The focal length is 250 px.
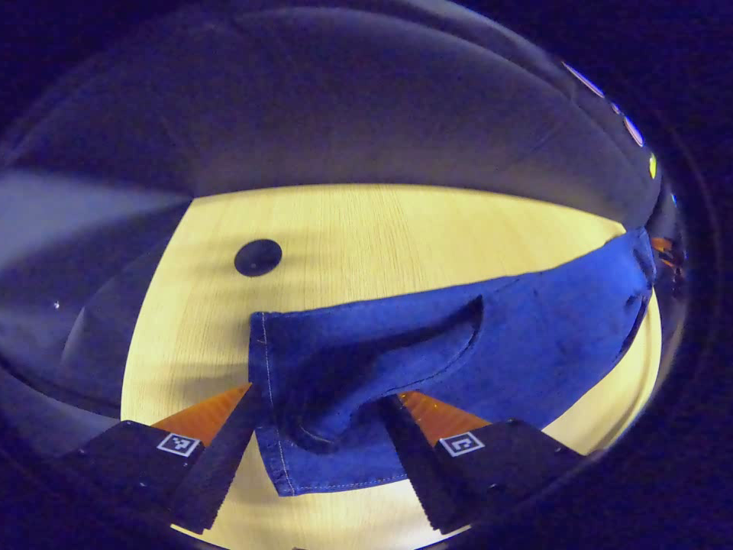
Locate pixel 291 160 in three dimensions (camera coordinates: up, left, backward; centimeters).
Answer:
(19.4, 10.3, -31.1)

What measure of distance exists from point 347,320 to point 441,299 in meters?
0.10

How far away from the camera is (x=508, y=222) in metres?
0.37

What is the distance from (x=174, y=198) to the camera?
325 mm

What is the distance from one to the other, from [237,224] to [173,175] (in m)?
0.17

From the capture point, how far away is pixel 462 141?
28.9cm

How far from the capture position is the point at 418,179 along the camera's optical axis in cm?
38.4

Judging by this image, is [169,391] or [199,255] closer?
[169,391]

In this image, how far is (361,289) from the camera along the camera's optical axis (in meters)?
0.26

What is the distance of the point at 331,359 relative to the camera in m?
0.20

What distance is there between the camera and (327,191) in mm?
368

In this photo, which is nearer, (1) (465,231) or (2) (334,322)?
(2) (334,322)

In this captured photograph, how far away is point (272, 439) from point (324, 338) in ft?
0.38

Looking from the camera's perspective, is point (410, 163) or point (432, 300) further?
point (410, 163)

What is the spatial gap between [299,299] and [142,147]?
0.35m

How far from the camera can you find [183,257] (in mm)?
266

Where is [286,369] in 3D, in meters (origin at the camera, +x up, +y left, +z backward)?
(-0.096, 0.068, -0.193)
